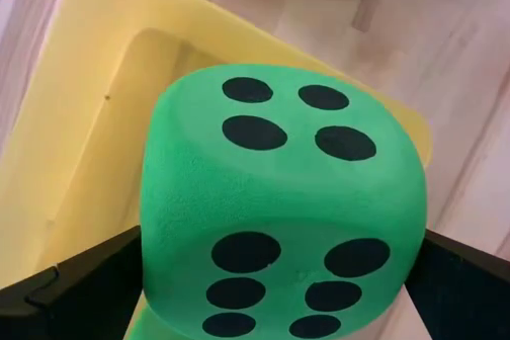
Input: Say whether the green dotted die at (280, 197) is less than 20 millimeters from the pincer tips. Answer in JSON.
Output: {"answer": false}
